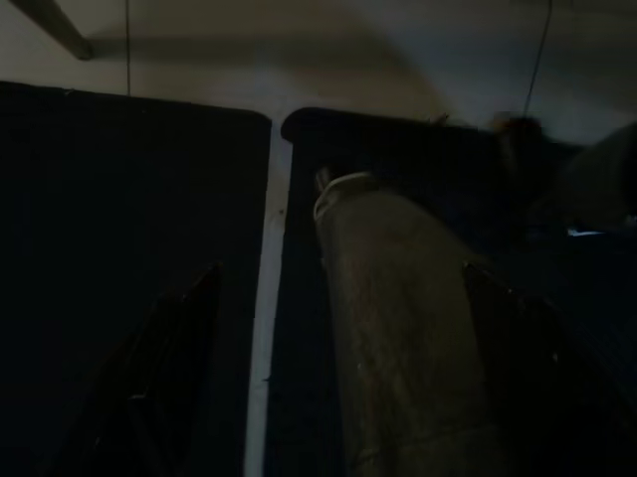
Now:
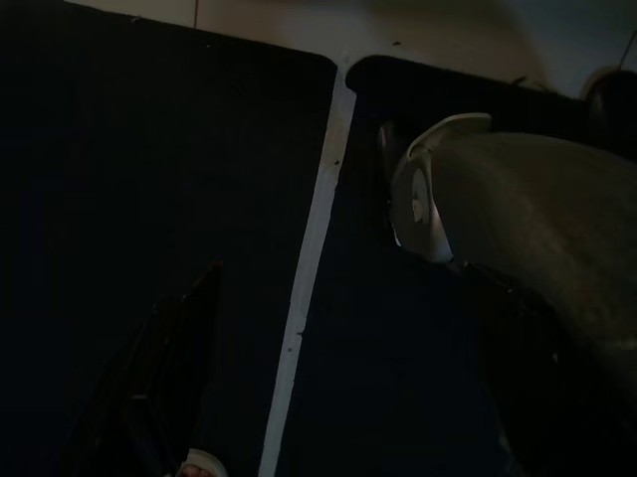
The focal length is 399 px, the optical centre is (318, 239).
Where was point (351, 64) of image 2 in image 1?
[284, 117]
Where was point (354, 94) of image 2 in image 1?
[291, 144]
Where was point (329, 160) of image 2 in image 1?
[274, 209]
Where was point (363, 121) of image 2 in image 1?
[302, 169]
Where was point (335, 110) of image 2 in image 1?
[274, 161]
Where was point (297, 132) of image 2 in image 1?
[239, 185]
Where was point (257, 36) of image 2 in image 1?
[191, 99]
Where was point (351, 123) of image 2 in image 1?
[291, 171]
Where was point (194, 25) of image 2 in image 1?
[128, 93]
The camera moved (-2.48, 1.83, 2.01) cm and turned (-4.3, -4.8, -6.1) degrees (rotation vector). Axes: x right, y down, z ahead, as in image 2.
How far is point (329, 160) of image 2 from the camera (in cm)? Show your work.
Match in image 1: (274, 209)
Lens distortion: small
Without the rotation = (274, 209) rotated by (4.3, 4.8, 6.1) degrees = (312, 176)
Shift in x = 312 − 329 = -17 px
Pixels from centre = 312 − 318 = -6 px
Depth = (focal length × move right − pixels from centre × move ahead) ÷ shift = (399 × (-2.48) − (-6) × 2.01) ÷ (-17) = (-989.52 − (-12.06)) ÷ (-17) = -977.46 ÷ (-17) = 57.5 cm
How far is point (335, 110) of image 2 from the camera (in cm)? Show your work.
Match in image 1: (274, 161)
Lens distortion: small
Without the rotation = (274, 161) rotated by (4.3, 4.8, 6.1) degrees = (317, 127)
Shift in x = 317 − 335 = -18 px
Pixels from centre = 317 − 318 = -1 px
Depth = (focal length × move right − pixels from centre × move ahead) ÷ shift = (399 × (-2.48) − (-1) × 2.01) ÷ (-18) = (-989.52 − (-2.01)) ÷ (-18) = -987.51 ÷ (-18) = 54.9 cm
